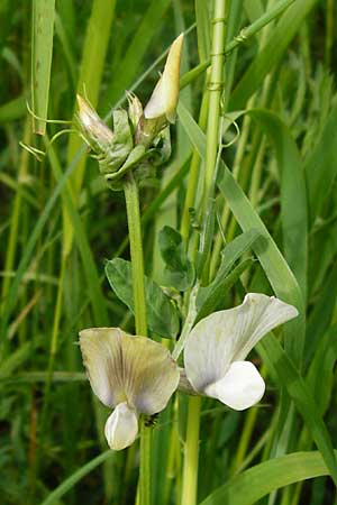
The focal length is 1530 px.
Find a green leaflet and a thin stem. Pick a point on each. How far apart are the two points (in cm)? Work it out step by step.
Green leaflet: pixel (222, 273), depth ~ 29.1 cm
Thin stem: pixel (136, 253), depth ~ 27.5 cm
Gap across the image ~ 1.7 cm
Depth gap = 29.1 - 27.5 = 1.6 cm
Distance = sqrt(gap across the image**2 + depth gap**2) = sqrt(1.7**2 + 1.6**2) = 2.3 cm
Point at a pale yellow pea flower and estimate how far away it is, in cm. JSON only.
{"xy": [127, 378], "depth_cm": 27.5}
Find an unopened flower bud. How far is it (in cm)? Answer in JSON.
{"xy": [162, 98], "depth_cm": 27.7}
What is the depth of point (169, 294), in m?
0.300
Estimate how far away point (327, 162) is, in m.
0.382
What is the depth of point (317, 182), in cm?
38.4
